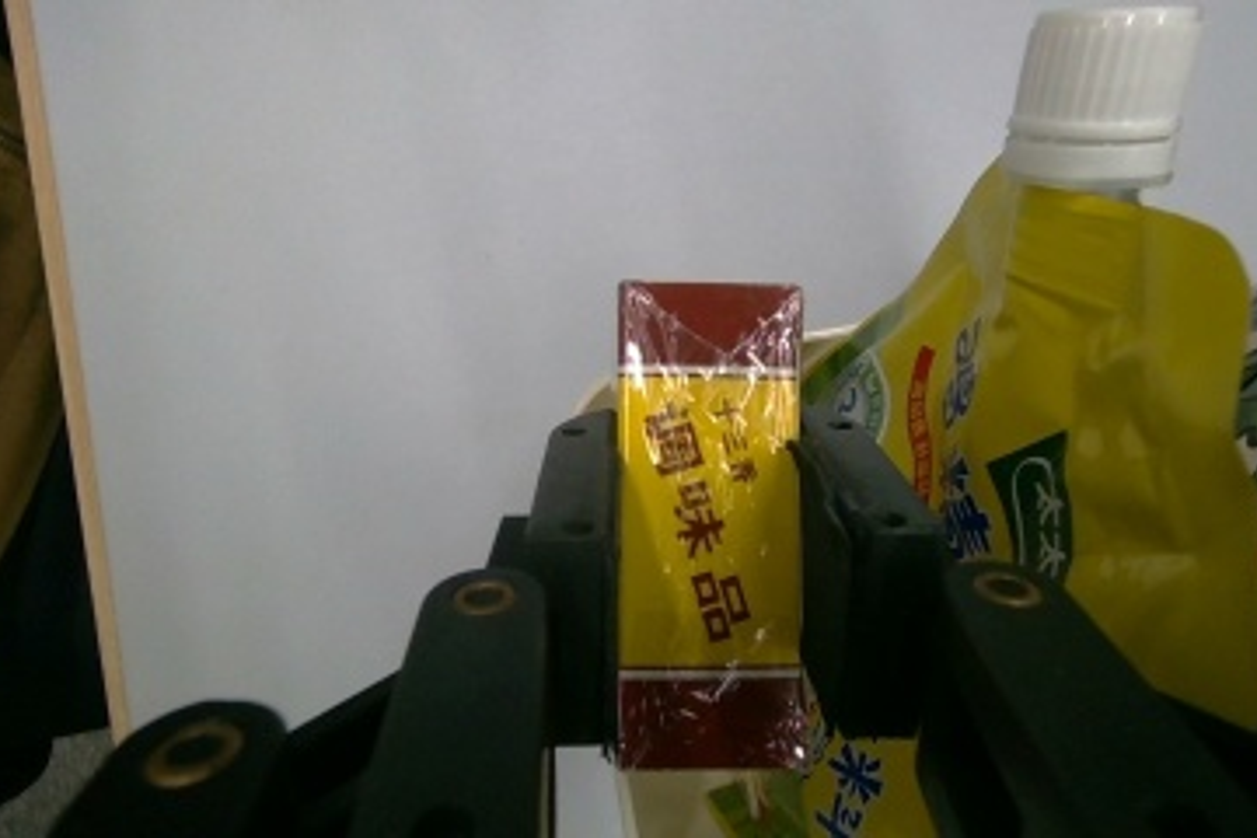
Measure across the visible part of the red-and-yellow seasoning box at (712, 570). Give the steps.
Actual size ≈ 5.9 cm
Endpoints: (712, 284), (712, 766)
Size in the image = 766 - 284 = 482 px
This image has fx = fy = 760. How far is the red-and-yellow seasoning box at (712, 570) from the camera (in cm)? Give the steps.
Distance = focal length × actual size / size in the image = 760 × 5.9 / 482 = 9.3 cm
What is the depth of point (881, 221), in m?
0.30
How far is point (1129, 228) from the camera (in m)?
0.10
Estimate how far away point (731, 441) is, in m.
0.10
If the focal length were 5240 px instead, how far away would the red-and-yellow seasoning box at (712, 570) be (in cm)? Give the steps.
Distance = focal length × actual size / size in the image = 5240 × 5.9 / 482 = 64.1 cm
